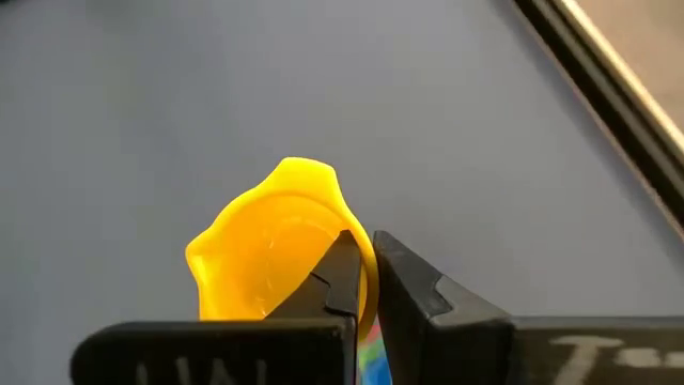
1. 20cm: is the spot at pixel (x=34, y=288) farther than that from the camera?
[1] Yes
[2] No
1
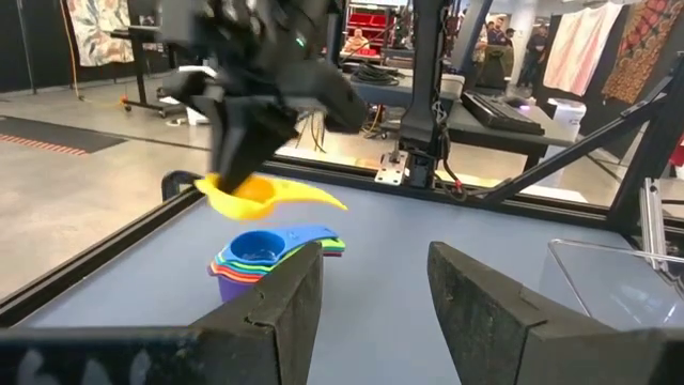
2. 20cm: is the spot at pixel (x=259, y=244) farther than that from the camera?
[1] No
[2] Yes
2
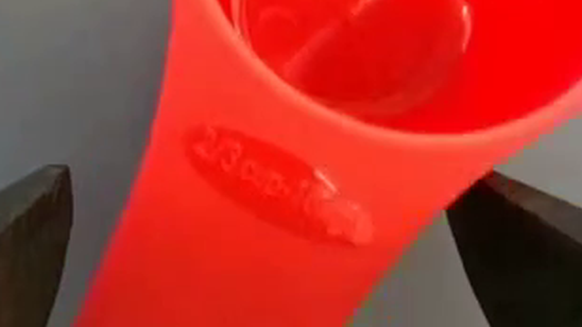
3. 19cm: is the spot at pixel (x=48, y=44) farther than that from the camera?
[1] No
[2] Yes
1
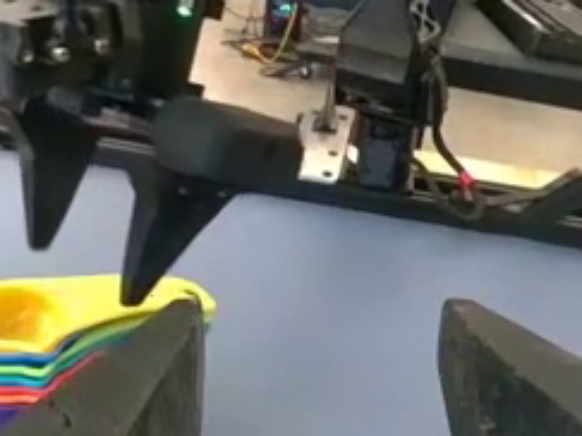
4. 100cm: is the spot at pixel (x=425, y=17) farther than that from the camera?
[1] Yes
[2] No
2
